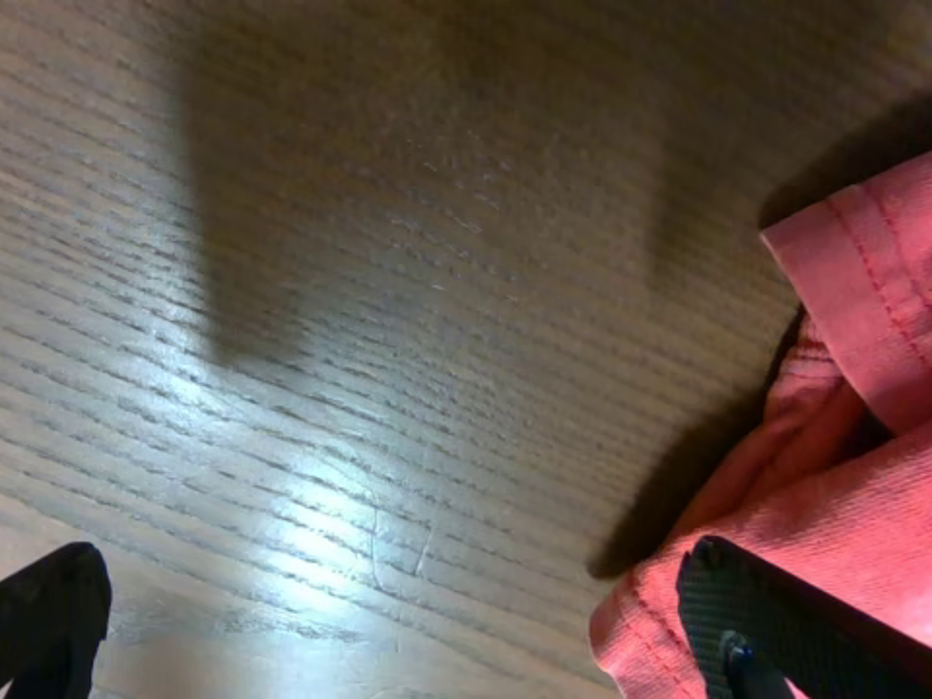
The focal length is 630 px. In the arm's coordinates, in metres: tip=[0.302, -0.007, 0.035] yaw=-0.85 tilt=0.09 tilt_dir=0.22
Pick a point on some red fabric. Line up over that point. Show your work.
Red fabric: pixel (884, 523)
Going straight down, the gripper lands at: (382, 424)
Error right in the picture ≈ 0.089 m
Error up in the picture ≈ -0.002 m
Picture right, in the arm's axes = (cos(yaw), sin(yaw)) = (cos(-0.85), sin(-0.85)) = (0.660, -0.751)
Picture up, in the arm's axes = (-sin(yaw), cos(yaw)) = (0.751, 0.660)
Move = error right × picture right + error up × picture up = 0.089 × (0.660, -0.751) + (-0.002) × (0.751, 0.660) = (0.057, -0.068) m
New position = tip + move = (0.302, -0.007) + (0.057, -0.068) = (0.359, -0.075) m
Distance to move = √(0.057² + (-0.068)²) = 0.089 m
Lined up to begin with (within 0.02 m)? 0.089 ≥ 0.02, so no
